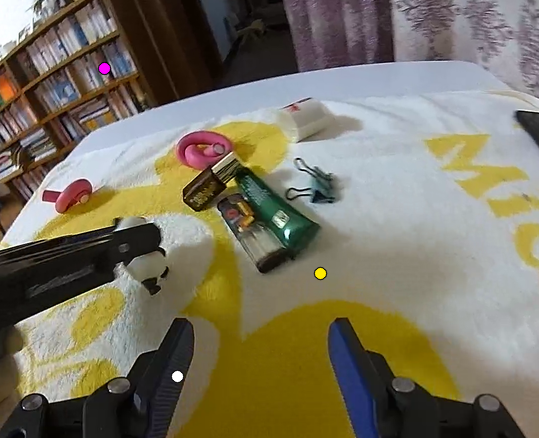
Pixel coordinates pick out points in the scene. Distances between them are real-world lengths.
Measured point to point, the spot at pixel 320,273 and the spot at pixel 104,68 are 168 centimetres apart.
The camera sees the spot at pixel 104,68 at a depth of 133 centimetres.
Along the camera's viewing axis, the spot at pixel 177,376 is 9 centimetres out.
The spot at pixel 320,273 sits 19 centimetres from the camera.
